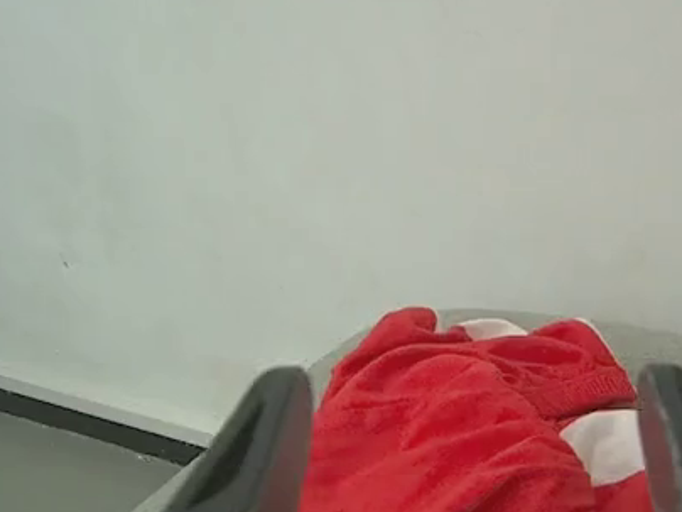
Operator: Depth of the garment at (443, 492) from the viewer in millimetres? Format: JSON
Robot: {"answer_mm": 283}
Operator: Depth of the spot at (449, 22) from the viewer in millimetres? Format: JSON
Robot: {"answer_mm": 615}
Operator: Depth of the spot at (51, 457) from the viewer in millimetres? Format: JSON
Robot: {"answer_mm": 1203}
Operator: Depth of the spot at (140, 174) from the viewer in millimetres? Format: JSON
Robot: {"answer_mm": 881}
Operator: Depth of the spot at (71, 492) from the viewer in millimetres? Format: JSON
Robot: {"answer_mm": 1106}
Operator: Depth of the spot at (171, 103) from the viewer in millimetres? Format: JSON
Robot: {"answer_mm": 814}
